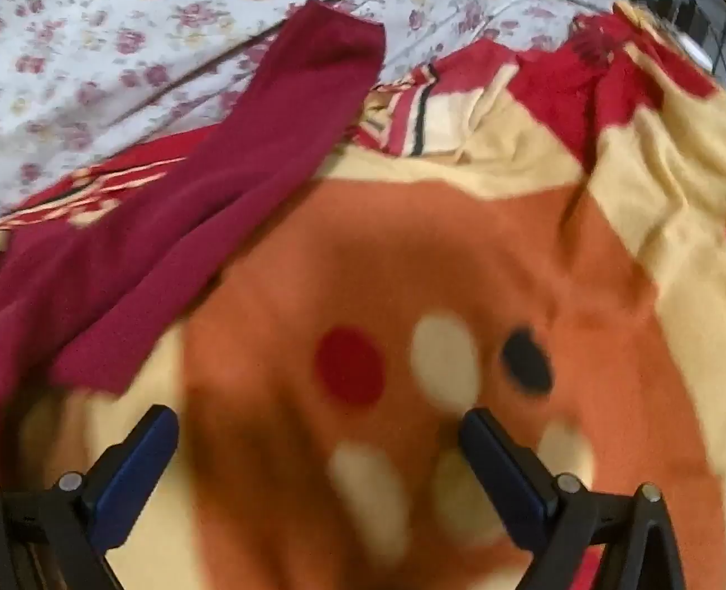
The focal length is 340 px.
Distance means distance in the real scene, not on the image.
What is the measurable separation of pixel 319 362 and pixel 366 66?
0.255 meters

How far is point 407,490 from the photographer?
98mm

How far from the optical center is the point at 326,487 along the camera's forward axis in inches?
3.78

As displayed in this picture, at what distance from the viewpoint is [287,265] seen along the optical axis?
14.6cm

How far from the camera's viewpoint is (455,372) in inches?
4.88

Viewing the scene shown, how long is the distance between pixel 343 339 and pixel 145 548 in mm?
112

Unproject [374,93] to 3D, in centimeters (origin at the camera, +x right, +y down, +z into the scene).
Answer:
(1.4, -15.9, 23.7)

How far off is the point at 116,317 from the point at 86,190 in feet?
0.628

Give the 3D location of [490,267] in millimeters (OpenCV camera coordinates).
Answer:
(61, -14, 155)

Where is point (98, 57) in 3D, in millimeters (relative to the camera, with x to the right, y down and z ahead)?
(-220, -218, 176)

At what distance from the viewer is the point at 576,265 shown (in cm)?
14.6

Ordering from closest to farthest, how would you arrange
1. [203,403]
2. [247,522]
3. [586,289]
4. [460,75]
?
1. [247,522]
2. [203,403]
3. [586,289]
4. [460,75]

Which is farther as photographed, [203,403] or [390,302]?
[390,302]

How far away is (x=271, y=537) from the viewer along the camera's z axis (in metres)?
0.085

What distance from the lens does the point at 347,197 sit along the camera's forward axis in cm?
18.1

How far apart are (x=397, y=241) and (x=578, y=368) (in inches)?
4.00

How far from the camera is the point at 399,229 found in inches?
6.53

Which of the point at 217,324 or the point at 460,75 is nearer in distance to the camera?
the point at 217,324

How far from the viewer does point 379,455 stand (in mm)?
104

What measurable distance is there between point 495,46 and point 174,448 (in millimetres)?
299

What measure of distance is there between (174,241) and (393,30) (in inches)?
9.95

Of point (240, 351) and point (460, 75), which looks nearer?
point (240, 351)

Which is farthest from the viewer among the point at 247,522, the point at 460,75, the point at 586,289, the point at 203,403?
the point at 460,75
